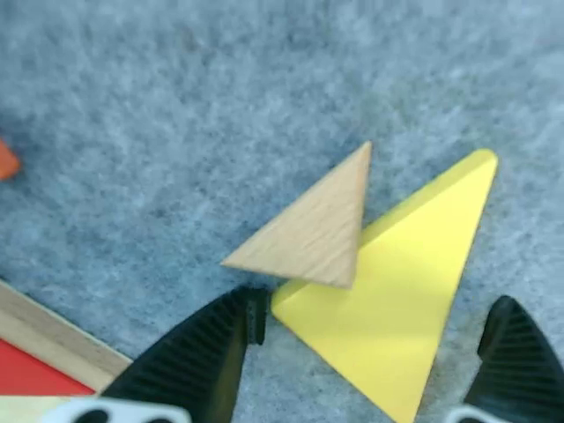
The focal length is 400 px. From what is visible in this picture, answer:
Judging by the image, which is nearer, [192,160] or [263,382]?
[192,160]

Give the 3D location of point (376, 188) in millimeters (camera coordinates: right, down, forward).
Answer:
(22, -6, 101)

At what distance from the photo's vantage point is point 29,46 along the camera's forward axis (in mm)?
83

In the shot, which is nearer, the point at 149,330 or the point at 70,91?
the point at 70,91

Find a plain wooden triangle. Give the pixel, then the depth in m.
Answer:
[308, 231], 0.094 m

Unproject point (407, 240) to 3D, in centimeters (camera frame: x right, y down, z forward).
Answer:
(2.9, 0.7, 9.9)

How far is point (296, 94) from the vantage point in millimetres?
89

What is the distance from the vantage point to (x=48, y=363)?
0.382 ft

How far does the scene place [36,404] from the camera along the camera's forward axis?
13.3 cm

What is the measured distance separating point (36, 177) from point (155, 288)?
0.137ft

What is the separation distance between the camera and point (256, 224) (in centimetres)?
10.5

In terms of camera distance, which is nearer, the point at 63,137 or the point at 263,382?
the point at 63,137

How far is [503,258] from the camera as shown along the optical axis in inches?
4.42

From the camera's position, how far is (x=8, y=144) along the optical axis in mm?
93

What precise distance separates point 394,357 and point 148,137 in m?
0.091

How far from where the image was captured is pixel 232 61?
85mm

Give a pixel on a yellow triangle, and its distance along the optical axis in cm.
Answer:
(397,300), 10.8 cm

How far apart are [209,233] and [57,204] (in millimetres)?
38

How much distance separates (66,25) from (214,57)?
3.0cm
